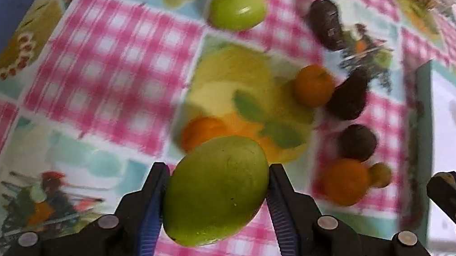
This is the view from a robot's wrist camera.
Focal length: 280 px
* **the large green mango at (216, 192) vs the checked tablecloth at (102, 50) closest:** the large green mango
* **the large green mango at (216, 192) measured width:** 3.7cm
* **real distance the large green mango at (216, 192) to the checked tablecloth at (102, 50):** 17.0cm
